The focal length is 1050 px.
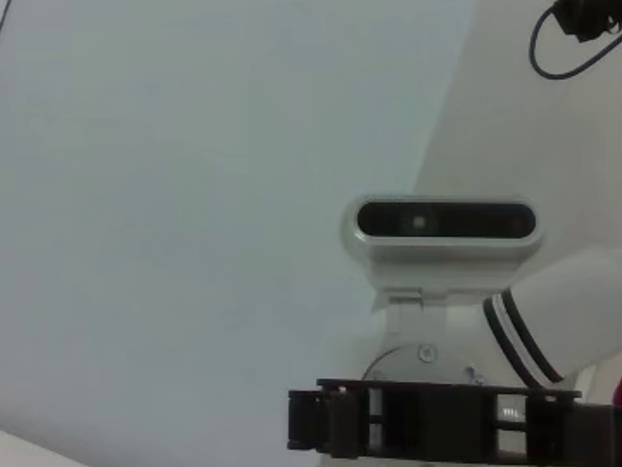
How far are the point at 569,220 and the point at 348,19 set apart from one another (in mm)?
1178

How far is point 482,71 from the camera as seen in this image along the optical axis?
200.9 cm

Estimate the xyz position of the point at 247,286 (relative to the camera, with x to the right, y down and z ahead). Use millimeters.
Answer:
(-56, 47, 931)

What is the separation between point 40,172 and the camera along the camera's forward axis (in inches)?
36.90

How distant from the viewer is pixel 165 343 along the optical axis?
932 millimetres

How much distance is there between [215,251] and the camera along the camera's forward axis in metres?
0.932

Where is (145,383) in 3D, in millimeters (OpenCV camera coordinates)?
(-146, 132, 931)

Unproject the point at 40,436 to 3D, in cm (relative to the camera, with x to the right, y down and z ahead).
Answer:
(-23.9, 18.0, 93.0)

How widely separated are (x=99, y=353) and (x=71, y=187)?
151mm

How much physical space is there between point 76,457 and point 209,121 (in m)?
0.319

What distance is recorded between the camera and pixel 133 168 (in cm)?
93.6

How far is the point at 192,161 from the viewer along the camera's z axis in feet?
3.065

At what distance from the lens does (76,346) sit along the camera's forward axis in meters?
0.933

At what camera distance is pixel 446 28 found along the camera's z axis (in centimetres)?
93.4

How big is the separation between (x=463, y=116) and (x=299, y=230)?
3.725 feet

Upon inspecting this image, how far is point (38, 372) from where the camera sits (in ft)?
3.063

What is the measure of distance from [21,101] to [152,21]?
0.140 metres

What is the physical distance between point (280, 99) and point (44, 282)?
26.9cm
